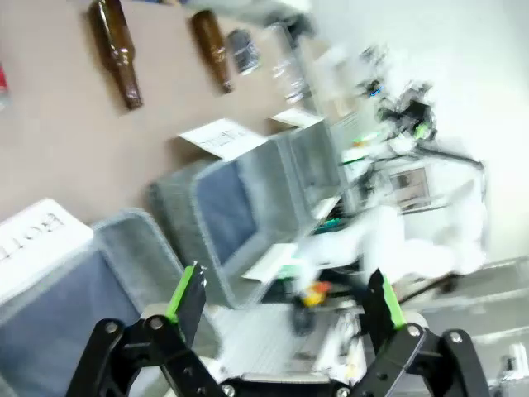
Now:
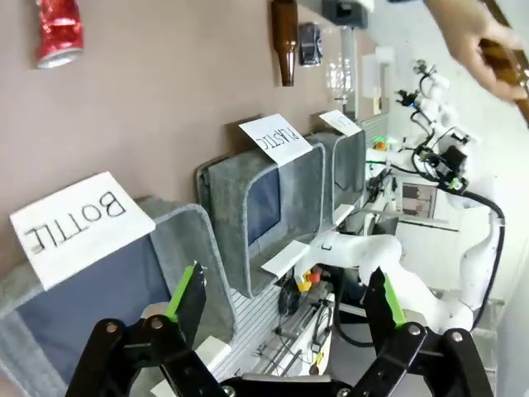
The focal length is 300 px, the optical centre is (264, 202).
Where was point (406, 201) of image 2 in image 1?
[398, 192]
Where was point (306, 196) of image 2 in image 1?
[276, 197]
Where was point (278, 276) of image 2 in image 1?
[263, 282]
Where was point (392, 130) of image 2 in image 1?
[365, 127]
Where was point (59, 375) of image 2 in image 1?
out of view
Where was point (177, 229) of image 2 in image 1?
[132, 245]
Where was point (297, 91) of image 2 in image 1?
[241, 97]
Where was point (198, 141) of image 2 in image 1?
[142, 158]
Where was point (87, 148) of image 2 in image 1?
[27, 178]
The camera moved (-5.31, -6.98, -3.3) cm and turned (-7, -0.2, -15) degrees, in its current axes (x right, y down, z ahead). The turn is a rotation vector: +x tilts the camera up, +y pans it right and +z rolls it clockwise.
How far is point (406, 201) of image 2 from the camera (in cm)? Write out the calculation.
In image 1: (398, 192)
Lens distortion: too large to triangulate
Estimated depth ≈ 269.7 cm
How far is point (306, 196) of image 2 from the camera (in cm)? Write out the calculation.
In image 1: (276, 197)
Lens distortion: small
With the camera's turn undone = (276, 197) rotated by (7, 0.2, 15) degrees = (283, 164)
Parallax in y = 164 - 196 = -32 px
Pixels from centre = 164 - 202 = -38 px
Depth = (focal length * move down - pixels from centre * move ahead) / parallax = (300 * (-6.98) - (-38) * (-3.3)) / (-32) = (-2094 - 125.4) / (-32) = -2219.4 / (-32) = 69.4 cm
